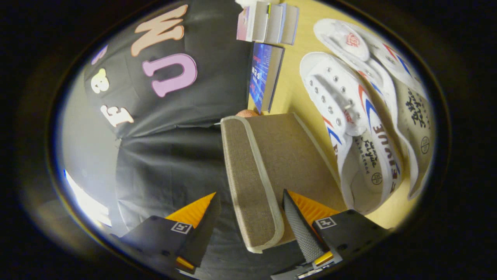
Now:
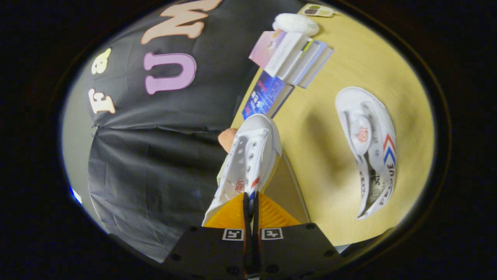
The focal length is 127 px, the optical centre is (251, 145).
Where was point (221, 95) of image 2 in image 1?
[229, 83]
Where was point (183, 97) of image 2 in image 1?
[193, 93]
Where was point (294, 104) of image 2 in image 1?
[290, 63]
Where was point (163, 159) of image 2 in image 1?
[186, 154]
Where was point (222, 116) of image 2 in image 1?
[236, 102]
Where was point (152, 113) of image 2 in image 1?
[168, 114]
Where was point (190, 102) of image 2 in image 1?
[201, 95]
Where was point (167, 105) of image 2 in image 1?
[180, 103]
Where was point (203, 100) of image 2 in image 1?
[213, 91]
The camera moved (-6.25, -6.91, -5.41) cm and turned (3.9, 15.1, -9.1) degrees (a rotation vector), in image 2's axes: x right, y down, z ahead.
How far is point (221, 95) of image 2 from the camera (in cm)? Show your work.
Same point in image 1: (229, 83)
Lens distortion: too large to triangulate
Depth by eye ≈ 75.2 cm
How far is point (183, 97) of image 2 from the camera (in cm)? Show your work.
Same point in image 1: (193, 93)
Lens distortion: too large to triangulate
Depth by eye ≈ 68.2 cm
